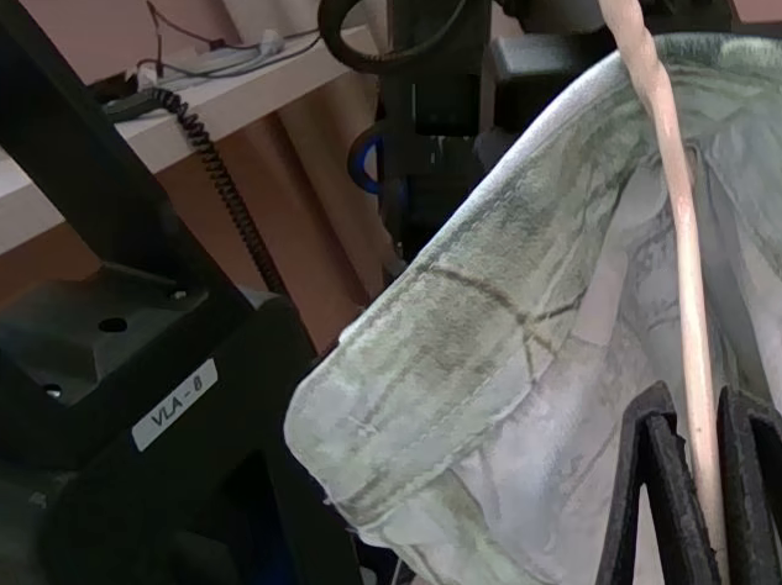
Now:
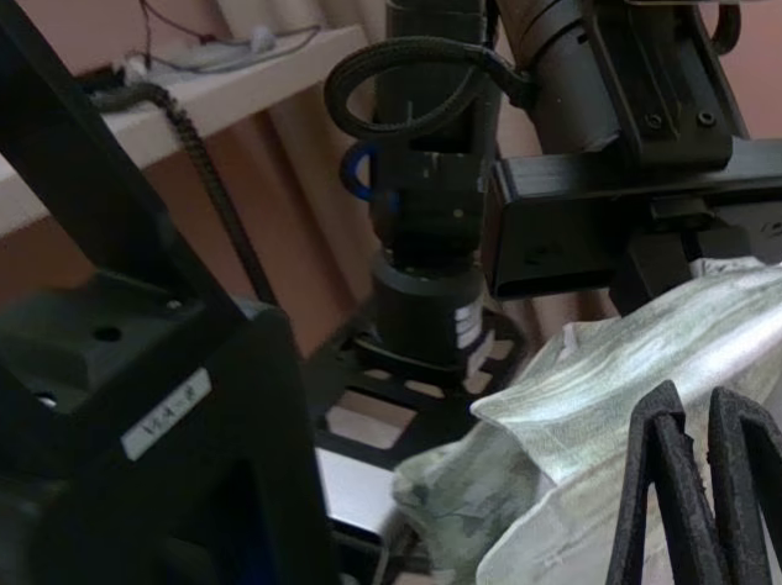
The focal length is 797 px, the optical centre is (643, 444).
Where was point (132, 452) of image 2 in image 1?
[141, 442]
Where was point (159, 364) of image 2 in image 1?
[166, 354]
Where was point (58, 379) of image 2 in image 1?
[65, 371]
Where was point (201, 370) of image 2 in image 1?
[209, 361]
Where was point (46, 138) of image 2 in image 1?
[46, 130]
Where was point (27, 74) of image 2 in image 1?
[25, 65]
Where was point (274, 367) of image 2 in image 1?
[283, 357]
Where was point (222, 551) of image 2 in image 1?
[239, 545]
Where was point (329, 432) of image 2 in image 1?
hidden
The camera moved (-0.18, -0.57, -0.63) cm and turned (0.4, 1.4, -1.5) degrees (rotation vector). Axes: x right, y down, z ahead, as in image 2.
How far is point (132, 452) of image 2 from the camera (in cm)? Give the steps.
Same point in image 1: (141, 442)
Lens distortion: small
Corrected for the turn = (141, 442) rotated by (-0.4, -1.4, 1.5) degrees = (114, 434)
Parallax in x = 114 − 132 = -18 px
Pixels from centre = 114 − 643 = -529 px
Depth = (focal length × move right − pixels from centre × move ahead) / parallax = (797 × (-0.18) − (-529) × (-0.63)) / (-18) = (-143.46 − 333.27) / (-18) = -476.73 / (-18) = 26.5 cm
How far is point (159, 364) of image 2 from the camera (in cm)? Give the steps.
Same point in image 1: (166, 354)
Lens distortion: small
Corrected for the turn = (166, 354) rotated by (-0.4, -1.4, 1.5) degrees = (142, 345)
Parallax in y = 345 − 364 = -19 px
Pixels from centre = 345 − 444 = -99 px
Depth = (focal length × move down − pixels from centre × move ahead) / parallax = (797 × (-0.57) − (-99) × (-0.63)) / (-19) = (-454.29 − 62.37) / (-19) = -516.66 / (-19) = 27.2 cm
